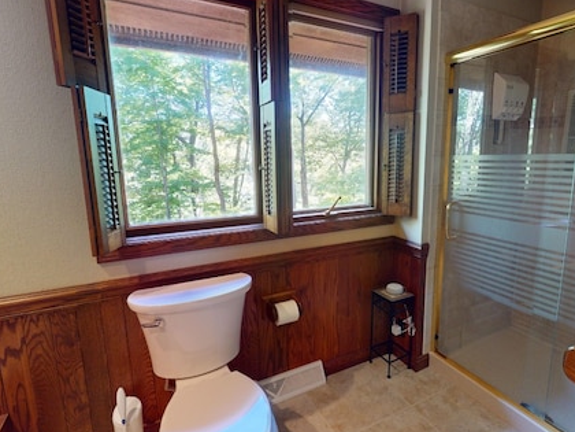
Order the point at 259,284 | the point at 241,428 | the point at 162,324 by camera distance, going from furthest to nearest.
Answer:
the point at 259,284 > the point at 162,324 > the point at 241,428

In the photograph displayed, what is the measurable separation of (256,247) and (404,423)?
113 centimetres

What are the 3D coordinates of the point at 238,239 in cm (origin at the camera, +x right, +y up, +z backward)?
(-22, -11, -164)

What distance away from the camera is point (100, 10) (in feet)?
4.57

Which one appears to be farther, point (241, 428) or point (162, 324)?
point (162, 324)

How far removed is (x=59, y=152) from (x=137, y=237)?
43 cm

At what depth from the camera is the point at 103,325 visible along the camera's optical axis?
147cm

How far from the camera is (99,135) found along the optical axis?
1.23 meters

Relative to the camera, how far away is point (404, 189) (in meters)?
1.88

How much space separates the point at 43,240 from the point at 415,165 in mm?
1756

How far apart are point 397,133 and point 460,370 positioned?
140cm

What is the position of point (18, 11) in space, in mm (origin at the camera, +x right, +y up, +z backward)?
(-910, 698, -1231)

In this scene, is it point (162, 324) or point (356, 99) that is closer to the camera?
point (162, 324)

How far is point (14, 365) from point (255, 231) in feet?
3.42

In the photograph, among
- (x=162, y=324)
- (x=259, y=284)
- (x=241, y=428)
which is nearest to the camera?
(x=241, y=428)

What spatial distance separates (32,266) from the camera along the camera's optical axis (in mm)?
1364

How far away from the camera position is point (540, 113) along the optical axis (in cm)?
190

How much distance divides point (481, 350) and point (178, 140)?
6.96 ft

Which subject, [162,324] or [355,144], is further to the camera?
[355,144]

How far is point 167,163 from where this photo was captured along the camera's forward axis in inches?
63.4

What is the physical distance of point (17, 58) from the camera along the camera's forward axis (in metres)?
1.25

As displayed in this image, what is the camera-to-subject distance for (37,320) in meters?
1.38

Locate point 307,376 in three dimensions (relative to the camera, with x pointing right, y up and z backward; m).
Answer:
(0.12, -0.90, -1.91)
